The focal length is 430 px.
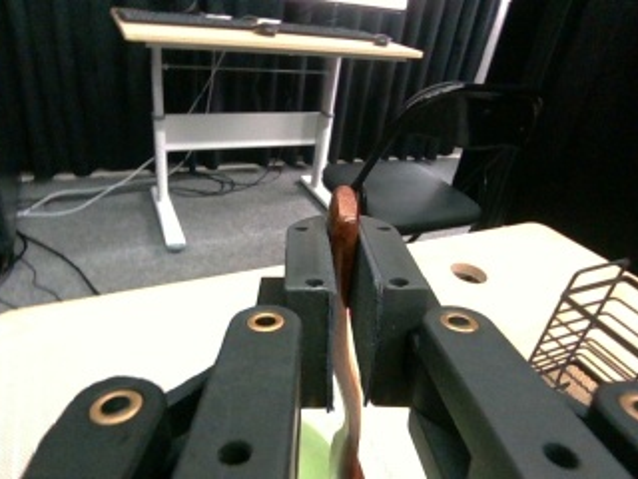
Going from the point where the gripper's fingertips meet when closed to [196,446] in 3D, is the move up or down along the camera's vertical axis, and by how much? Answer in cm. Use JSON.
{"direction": "down", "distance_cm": 1.7}

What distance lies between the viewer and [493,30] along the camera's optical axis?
2415 mm

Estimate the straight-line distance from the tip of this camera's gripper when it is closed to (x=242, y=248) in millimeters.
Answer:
1545

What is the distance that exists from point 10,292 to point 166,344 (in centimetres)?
117.1

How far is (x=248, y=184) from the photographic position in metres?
2.123

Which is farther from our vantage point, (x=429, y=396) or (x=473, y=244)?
(x=473, y=244)

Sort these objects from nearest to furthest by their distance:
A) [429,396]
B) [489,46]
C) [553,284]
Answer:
1. [429,396]
2. [553,284]
3. [489,46]

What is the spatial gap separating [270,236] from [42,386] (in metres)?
1.397

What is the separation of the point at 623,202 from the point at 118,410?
164.0 cm

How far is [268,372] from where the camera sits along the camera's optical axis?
2.37 inches

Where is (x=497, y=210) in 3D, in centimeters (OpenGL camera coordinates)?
(66.6, 10.9, -165.3)

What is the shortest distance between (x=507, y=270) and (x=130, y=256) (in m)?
1.279

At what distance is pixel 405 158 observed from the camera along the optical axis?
2649 mm

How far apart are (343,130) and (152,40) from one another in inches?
52.00

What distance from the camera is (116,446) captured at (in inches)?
1.92

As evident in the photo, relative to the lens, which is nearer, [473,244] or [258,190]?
[473,244]

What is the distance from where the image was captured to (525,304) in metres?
0.550

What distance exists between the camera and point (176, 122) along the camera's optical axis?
1.716 m

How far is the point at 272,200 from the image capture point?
6.603 ft

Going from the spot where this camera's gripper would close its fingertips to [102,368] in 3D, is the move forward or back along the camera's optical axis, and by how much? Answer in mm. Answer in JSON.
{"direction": "forward", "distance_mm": 253}

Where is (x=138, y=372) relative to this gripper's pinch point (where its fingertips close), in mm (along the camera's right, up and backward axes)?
(-163, -110, -257)

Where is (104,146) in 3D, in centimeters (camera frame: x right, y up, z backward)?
(-96.7, 41.9, -188.9)

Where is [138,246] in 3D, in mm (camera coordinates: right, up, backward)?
(-666, -25, -1554)

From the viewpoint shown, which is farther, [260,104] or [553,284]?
[260,104]

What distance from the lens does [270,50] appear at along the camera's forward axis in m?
1.296

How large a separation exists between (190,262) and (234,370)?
1517mm

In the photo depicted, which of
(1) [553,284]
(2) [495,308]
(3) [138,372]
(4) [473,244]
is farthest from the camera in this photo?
(4) [473,244]
